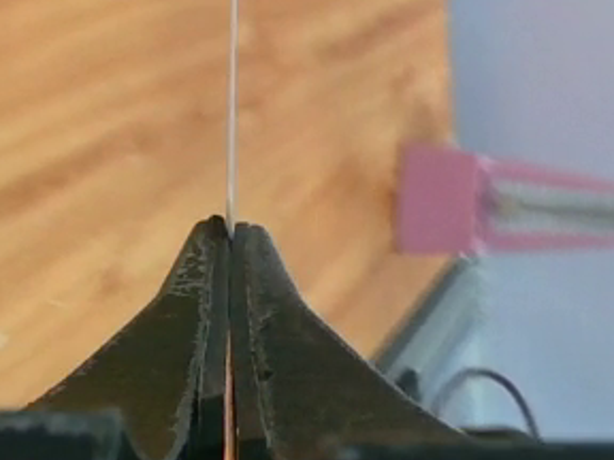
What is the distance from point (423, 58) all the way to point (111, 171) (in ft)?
1.409

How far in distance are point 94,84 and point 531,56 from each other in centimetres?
56.2

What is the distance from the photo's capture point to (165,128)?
0.476m

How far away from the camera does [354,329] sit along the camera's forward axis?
28.40 inches

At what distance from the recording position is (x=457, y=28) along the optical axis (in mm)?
892

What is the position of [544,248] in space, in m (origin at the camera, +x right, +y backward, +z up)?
(0.187, -0.753, -0.012)

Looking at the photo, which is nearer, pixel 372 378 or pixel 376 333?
pixel 372 378

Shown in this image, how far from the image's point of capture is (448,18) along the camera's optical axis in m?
0.857

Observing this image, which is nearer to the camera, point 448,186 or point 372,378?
point 372,378

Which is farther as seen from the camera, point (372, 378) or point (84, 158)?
point (84, 158)

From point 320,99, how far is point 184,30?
17.0 centimetres

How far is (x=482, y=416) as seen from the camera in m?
1.069

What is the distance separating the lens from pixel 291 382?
85 mm

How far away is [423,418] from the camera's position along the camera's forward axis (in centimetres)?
7.8

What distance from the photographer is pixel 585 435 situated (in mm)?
1042

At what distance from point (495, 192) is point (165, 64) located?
369mm

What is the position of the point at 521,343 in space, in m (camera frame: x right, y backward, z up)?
(0.227, -1.024, -0.119)

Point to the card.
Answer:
(235, 15)
